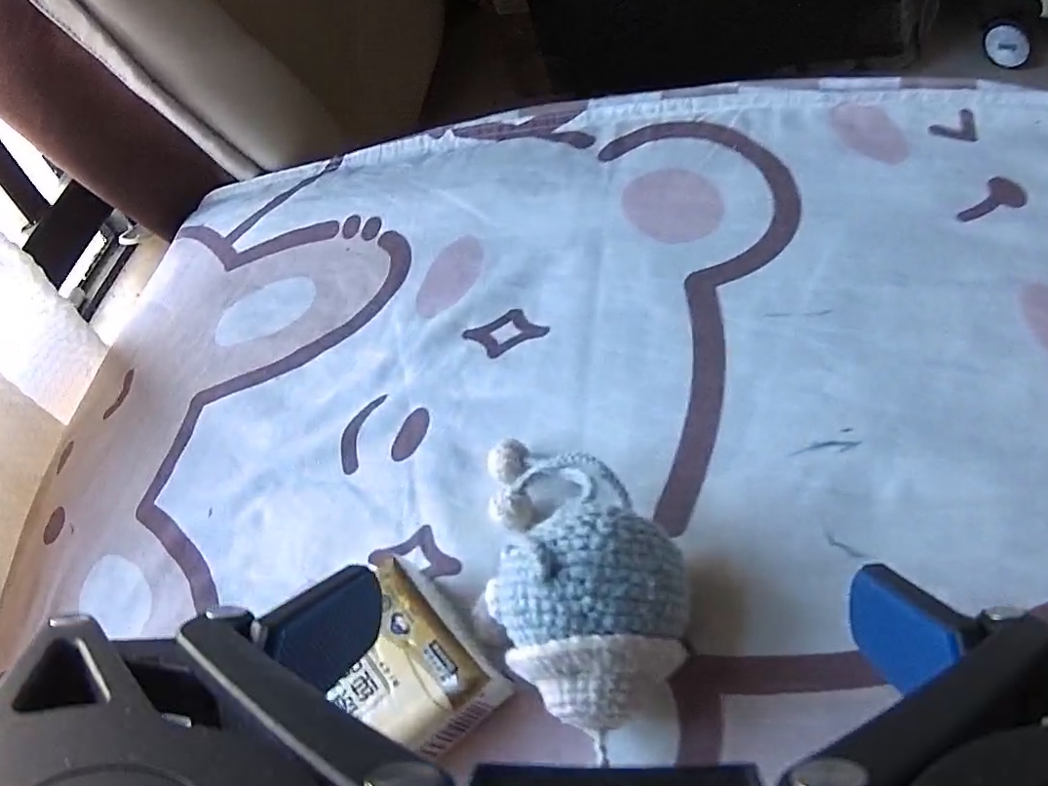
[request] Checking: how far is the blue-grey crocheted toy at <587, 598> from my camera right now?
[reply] 0.172 m
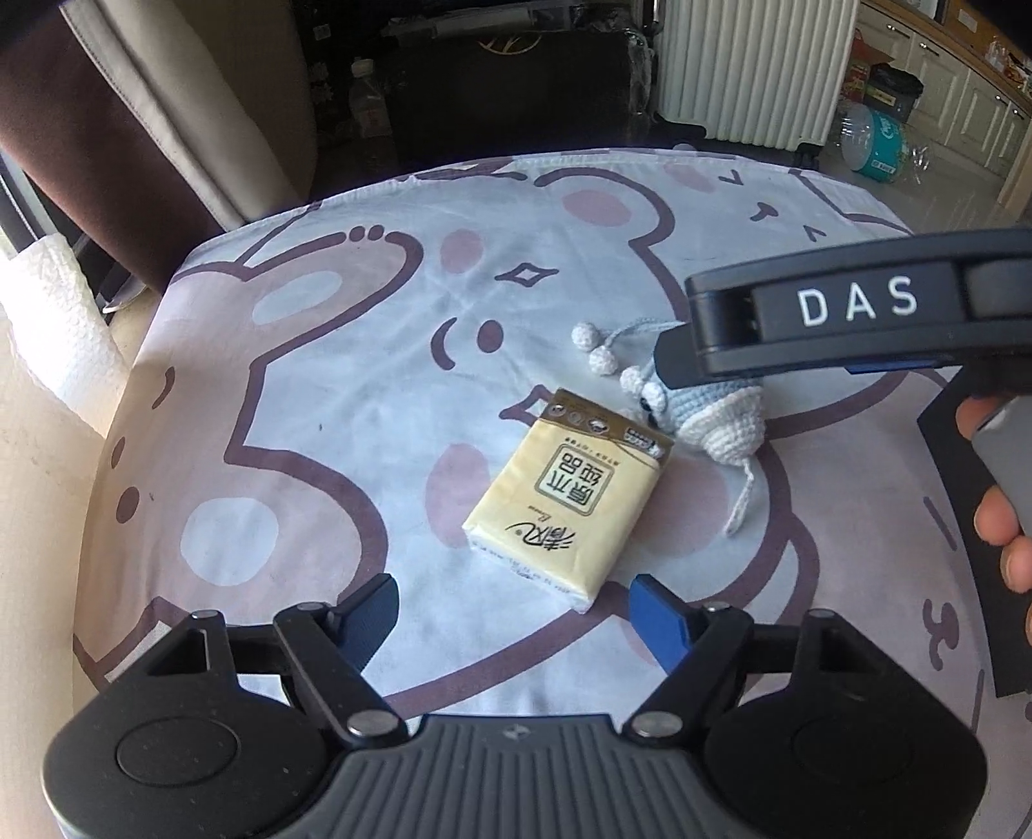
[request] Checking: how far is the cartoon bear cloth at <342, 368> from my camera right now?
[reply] 0.247 m
